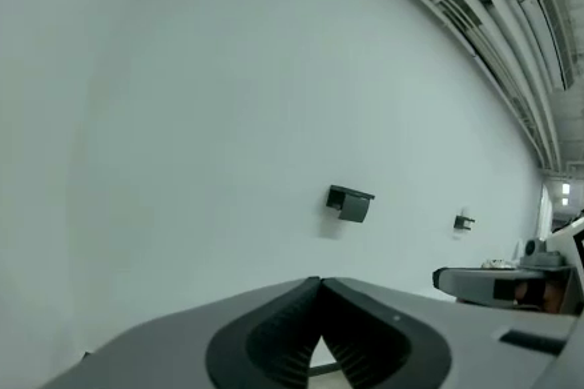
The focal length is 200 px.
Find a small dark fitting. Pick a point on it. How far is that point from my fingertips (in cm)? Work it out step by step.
Where the fingertips would meet: pixel (333, 273), depth ≈ 11.0 cm
Small dark fitting: pixel (349, 201), depth ≈ 82.2 cm
Forward = object depth - fingertip depth = 82.2 - 11.0 = 71.2 cm
Right of the fingertips ≈ 11.5 cm
Down from the fingertips ≈ 3.3 cm
Distance = √(forward² + right² + down²) = √(71.2² + 11.5² + 3.3²) = 72.2 cm
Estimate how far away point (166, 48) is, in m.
0.57
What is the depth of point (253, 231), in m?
0.76
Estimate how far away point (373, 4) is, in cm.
95.7
